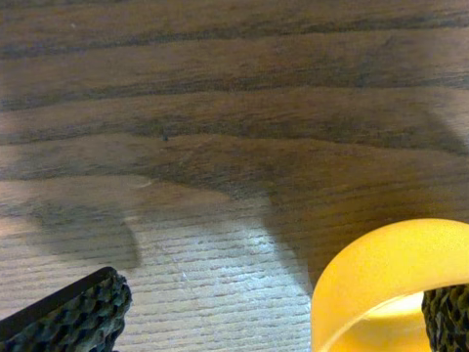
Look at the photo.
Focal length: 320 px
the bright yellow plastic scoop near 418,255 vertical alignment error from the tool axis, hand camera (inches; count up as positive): 0.8
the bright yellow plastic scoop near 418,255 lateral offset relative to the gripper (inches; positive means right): 1.4
